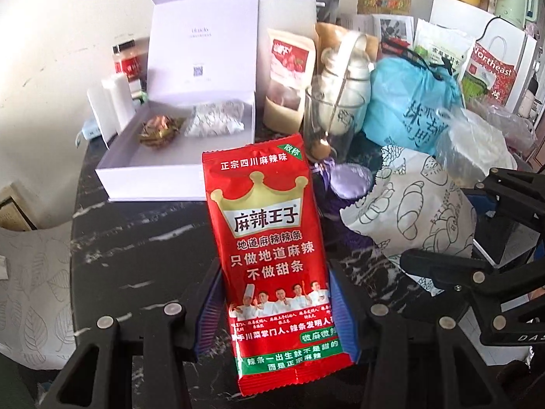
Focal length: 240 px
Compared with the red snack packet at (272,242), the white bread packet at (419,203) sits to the right in the photo.
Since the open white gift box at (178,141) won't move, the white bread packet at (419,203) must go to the left in the image to meet it.
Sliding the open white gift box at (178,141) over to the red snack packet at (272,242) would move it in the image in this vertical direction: down.
